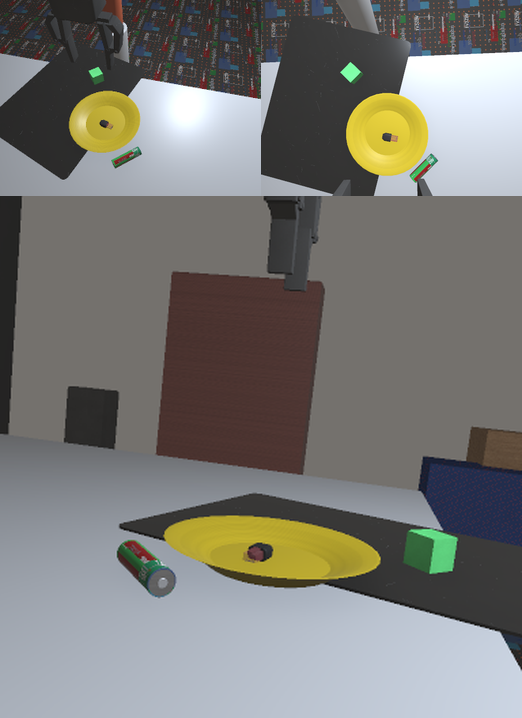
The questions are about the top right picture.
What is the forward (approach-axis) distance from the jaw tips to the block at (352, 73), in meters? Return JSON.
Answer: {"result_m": 0.20}
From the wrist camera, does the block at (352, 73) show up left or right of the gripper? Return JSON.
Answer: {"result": "left"}
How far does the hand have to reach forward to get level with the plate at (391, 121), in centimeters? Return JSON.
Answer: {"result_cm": 23}
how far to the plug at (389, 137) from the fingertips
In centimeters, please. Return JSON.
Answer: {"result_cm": 22}
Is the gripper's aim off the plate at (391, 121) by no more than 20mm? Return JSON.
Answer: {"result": false}
